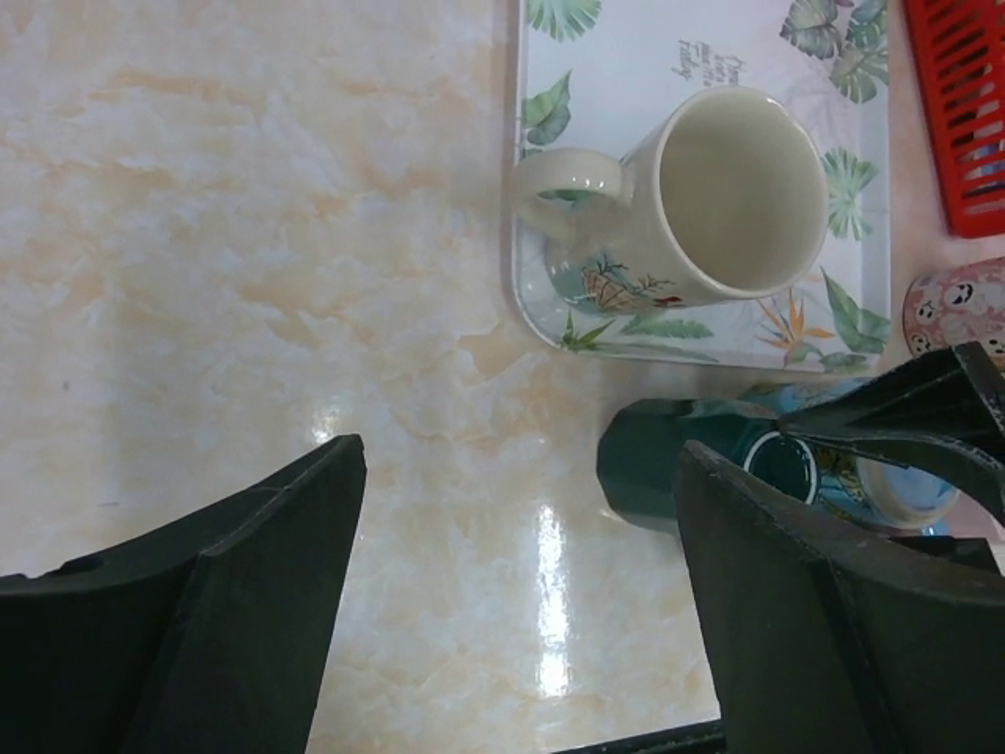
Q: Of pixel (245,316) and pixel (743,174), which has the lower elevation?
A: Pixel (245,316)
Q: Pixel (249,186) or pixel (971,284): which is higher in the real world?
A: Pixel (971,284)
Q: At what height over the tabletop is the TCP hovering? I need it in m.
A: 0.208 m
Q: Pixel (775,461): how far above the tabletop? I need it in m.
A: 0.111 m
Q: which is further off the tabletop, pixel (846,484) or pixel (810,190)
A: Pixel (810,190)
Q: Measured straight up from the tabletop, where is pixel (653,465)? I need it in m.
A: 0.057 m
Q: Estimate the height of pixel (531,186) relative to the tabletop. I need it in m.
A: 0.113 m
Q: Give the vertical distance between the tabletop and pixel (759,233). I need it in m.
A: 0.115 m
